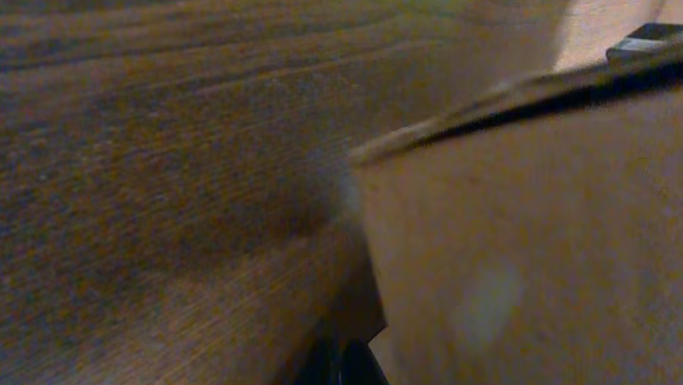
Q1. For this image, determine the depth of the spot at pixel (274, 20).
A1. Close to 8.0 centimetres.

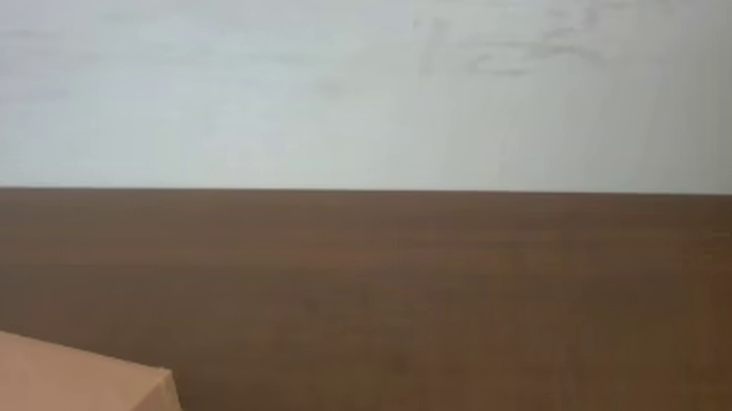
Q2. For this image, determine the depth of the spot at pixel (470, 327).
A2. Close to 41.9 centimetres.

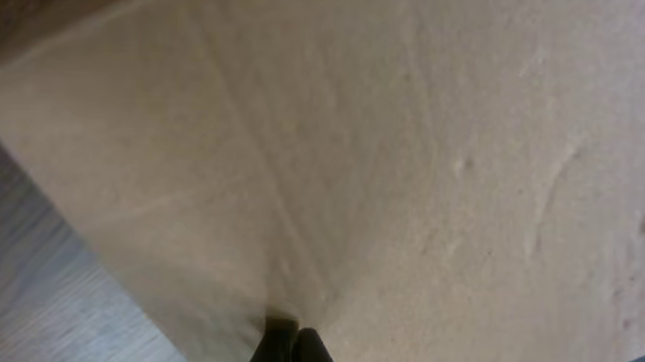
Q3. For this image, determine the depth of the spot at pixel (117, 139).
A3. Close to 7.3 centimetres.

